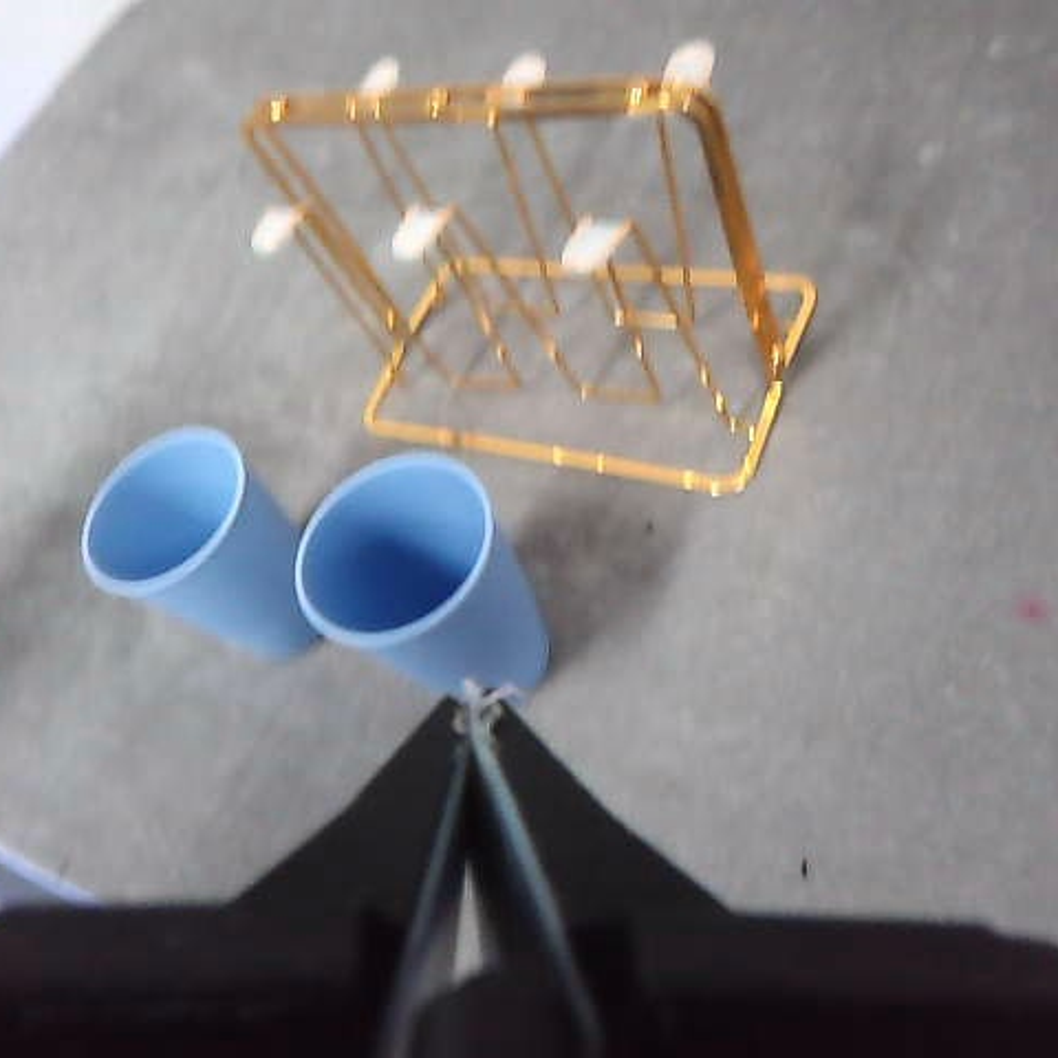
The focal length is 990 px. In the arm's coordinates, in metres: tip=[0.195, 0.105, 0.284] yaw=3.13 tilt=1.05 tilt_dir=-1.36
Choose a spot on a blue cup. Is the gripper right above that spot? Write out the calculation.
Blue cup: at (179, 534)
Going straight down, the gripper lands at: (755, 1051)
Offset right in the picture ≈ -0.238 m
Offset up in the picture ≈ 0.230 m
Picture right, in the arm's axes = (cos(yaw), sin(yaw)) = (cos(3.13), sin(3.13)) = (-1.000, 0.012)
Picture up, in the arm's axes = (-sin(yaw), cos(yaw)) = (-0.012, -1.000)
Move = offset right × picture right + offset up × picture up = -0.238 × (-1.000, 0.012) + 0.230 × (-0.012, -1.000) = (0.235, -0.233) m
New position = tip + move = (0.195, 0.105) + (0.235, -0.233) = (0.430, -0.128) m
Length of the move = √(0.235² + (-0.233)²) = 0.331 m
Lined up (within 0.02 m)? 0.331 ≥ 0.02, so no
